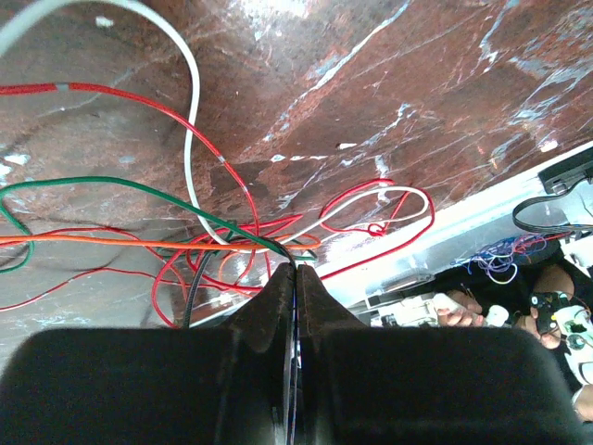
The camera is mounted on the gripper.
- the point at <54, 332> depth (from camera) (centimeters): 3.3
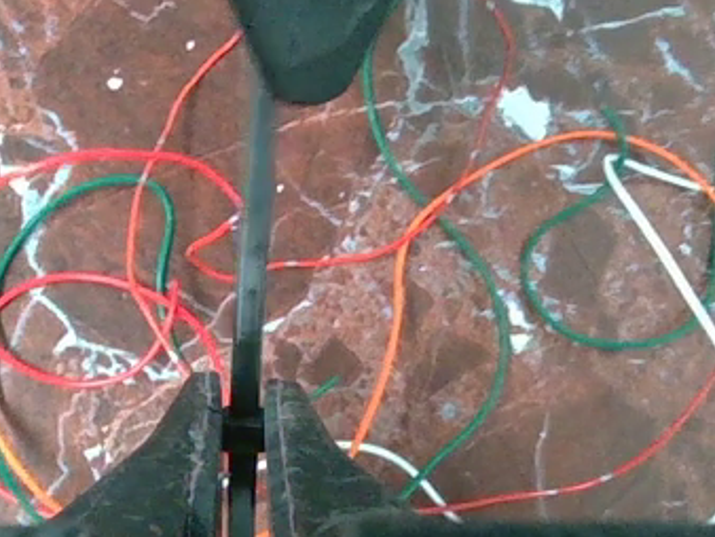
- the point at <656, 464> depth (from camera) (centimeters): 25.3
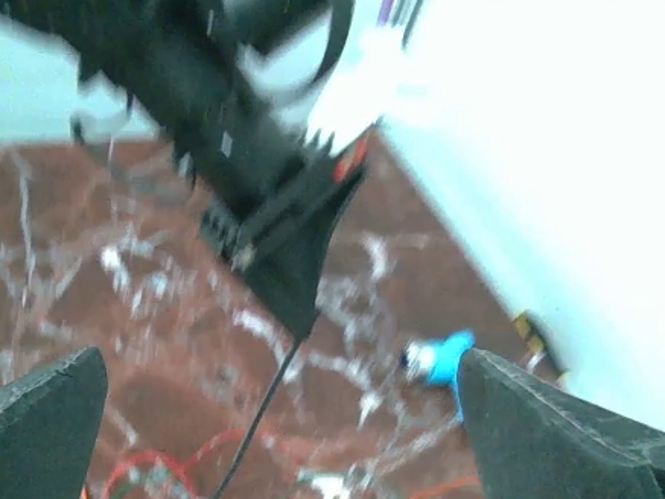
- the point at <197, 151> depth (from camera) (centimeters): 31.7
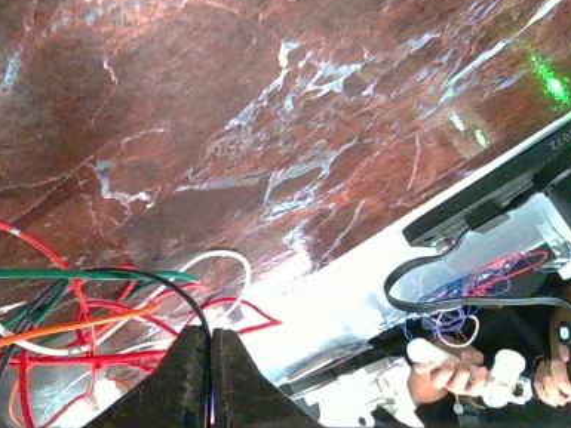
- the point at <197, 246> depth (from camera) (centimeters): 20.8
